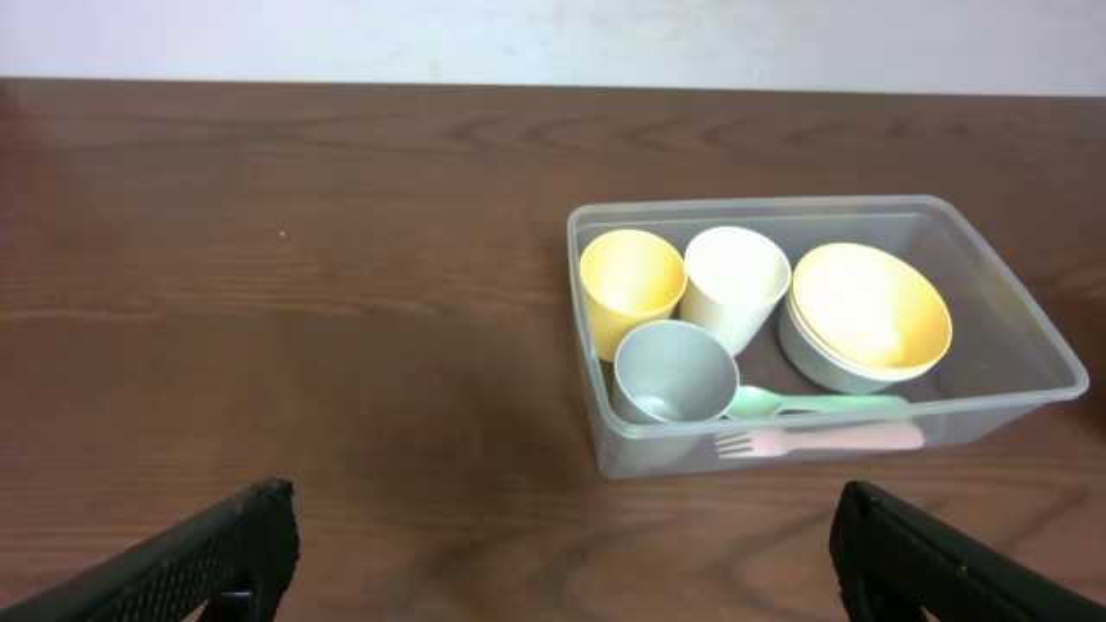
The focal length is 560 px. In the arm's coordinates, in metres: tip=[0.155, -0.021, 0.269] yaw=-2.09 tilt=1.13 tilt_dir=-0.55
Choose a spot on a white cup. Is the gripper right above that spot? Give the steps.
White cup: at (738, 268)
Going straight down, the gripper lands: below the picture
Offset right in the picture ≈ 0.148 m
Offset up in the picture ≈ 0.254 m
Picture right, in the arm's axes = (cos(yaw), sin(yaw)) = (cos(-2.09), sin(-2.09)) = (-0.496, -0.868)
Picture up, in the arm's axes = (-sin(yaw), cos(yaw)) = (0.868, -0.496)
Move = offset right * picture right + offset up * picture up = 0.148 * (-0.496, -0.868) + 0.254 * (0.868, -0.496) = (0.147, -0.254) m
Goal = tip + move = (0.155, -0.021) + (0.147, -0.254) = (0.302, -0.275) m
Length of the move = sqrt(0.147^2 + (-0.254)^2) = 0.293 m
Lined up (within 0.02 m)? 0.293 >= 0.02, so no
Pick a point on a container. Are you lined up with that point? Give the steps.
Container: at (1008, 370)
Going straight down, the gripper lands: below the picture
Offset right in the picture ≈ 0.330 m
Offset up in the picture ≈ 0.180 m
Picture right, in the arm's axes = (cos(yaw), sin(yaw)) = (cos(-2.09), sin(-2.09)) = (-0.496, -0.868)
Picture up, in the arm's axes = (-sin(yaw), cos(yaw)) = (0.868, -0.496)
Move = offset right * picture right + offset up * picture up = 0.330 * (-0.496, -0.868) + 0.180 * (0.868, -0.496) = (-0.007, -0.376) m
Goal = tip + move = (0.155, -0.021) + (-0.007, -0.376) = (0.148, -0.397) m
Length of the move = sqrt((-0.007)^2 + (-0.376)^2) = 0.376 m
Lined up (within 0.02 m)? 0.376 >= 0.02, so no
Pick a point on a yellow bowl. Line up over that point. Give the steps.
Yellow bowl: at (870, 304)
Going straight down, the gripper lands: below the picture
Offset right in the picture ≈ 0.271 m
Offset up in the picture ≈ 0.257 m
Picture right, in the arm's axes = (cos(yaw), sin(yaw)) = (cos(-2.09), sin(-2.09)) = (-0.496, -0.868)
Picture up, in the arm's axes = (-sin(yaw), cos(yaw)) = (0.868, -0.496)
Move = offset right * picture right + offset up * picture up = 0.271 * (-0.496, -0.868) + 0.257 * (0.868, -0.496) = (0.089, -0.363) m
Goal = tip + move = (0.155, -0.021) + (0.089, -0.363) = (0.244, -0.384) m
Length of the move = sqrt(0.089^2 + (-0.363)^2) = 0.374 m
Lined up before the move (within 0.02 m)? 0.374 >= 0.02, so no
